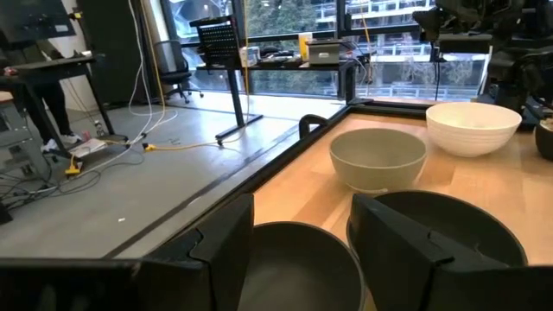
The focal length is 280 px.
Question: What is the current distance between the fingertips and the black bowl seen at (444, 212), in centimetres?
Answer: around 29.2 centimetres

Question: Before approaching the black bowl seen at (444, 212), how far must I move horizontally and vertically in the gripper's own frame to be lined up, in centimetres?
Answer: right: 18.6 centimetres, then down: 11.8 centimetres

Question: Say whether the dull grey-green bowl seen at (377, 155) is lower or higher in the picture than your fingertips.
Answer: higher

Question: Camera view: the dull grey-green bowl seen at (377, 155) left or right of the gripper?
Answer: right

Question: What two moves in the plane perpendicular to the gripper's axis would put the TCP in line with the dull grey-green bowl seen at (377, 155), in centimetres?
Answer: right: 16.7 centimetres, then down: 11.3 centimetres

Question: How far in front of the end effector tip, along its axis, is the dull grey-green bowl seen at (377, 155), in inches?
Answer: around 15.1 inches

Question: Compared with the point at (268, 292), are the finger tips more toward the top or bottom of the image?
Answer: top

